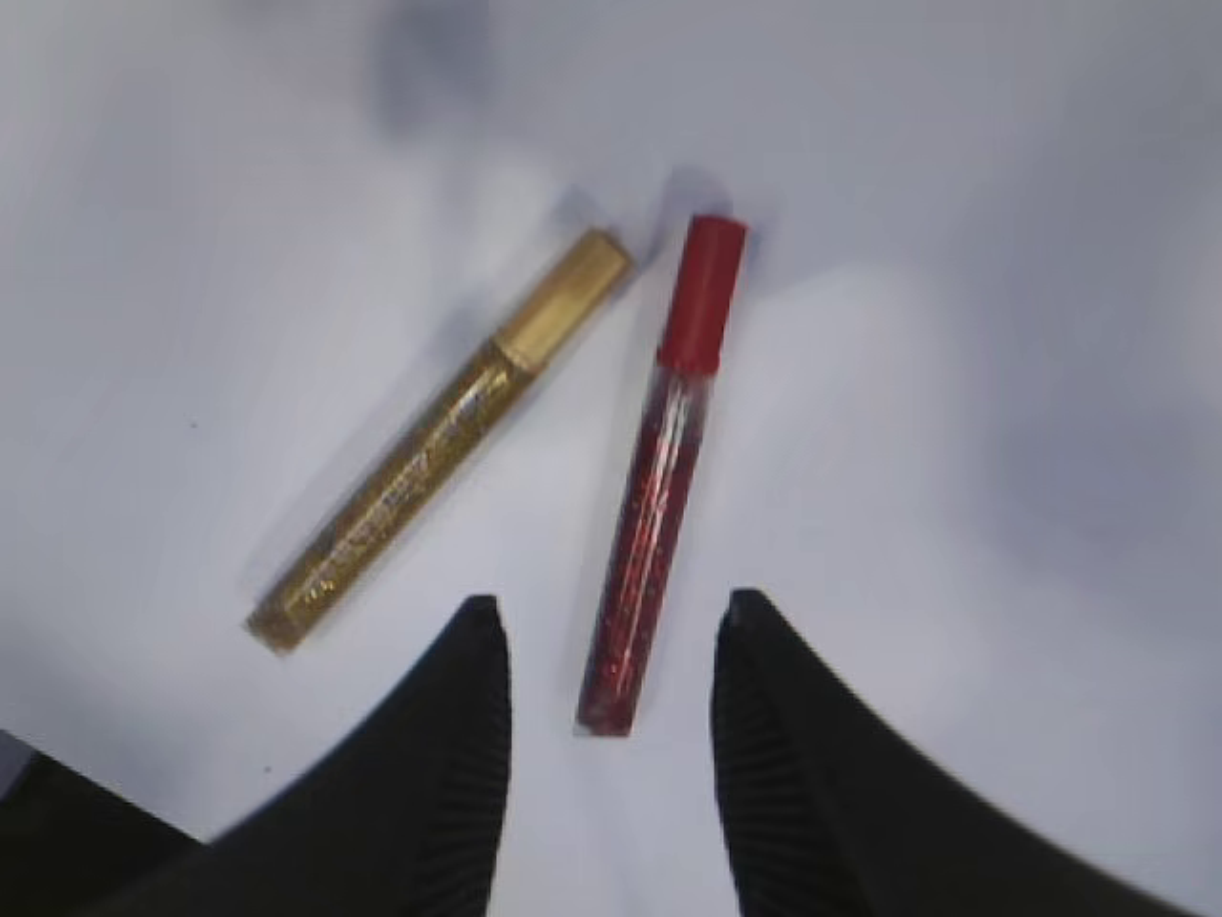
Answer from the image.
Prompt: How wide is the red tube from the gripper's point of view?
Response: 1.3 centimeters

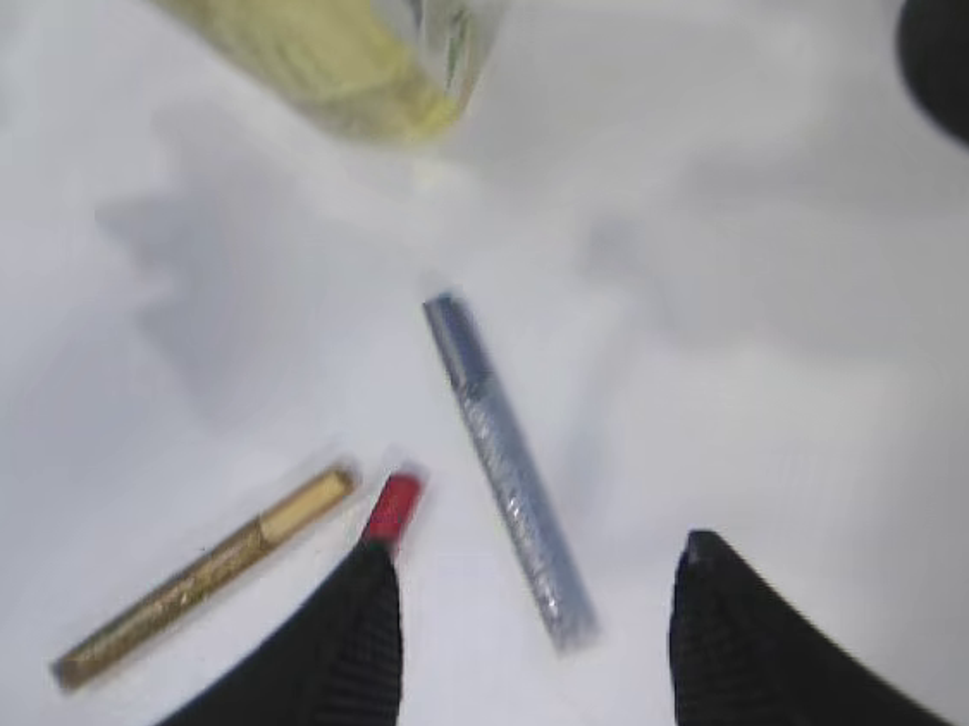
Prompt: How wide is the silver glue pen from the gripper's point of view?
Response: 1.7 centimeters

